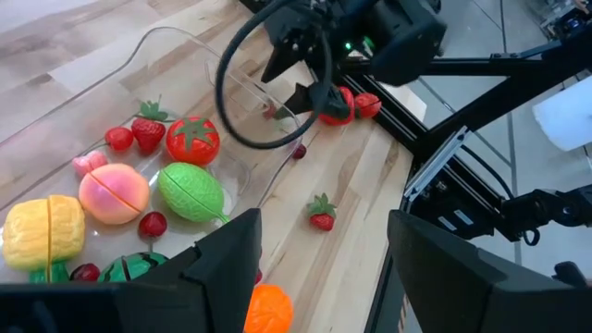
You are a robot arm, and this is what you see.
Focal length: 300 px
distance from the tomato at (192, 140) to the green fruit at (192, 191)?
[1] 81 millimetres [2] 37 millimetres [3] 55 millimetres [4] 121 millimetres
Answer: 3
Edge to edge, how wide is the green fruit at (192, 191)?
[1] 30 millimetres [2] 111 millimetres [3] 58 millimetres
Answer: 3
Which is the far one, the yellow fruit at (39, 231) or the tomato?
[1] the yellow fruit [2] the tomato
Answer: 2
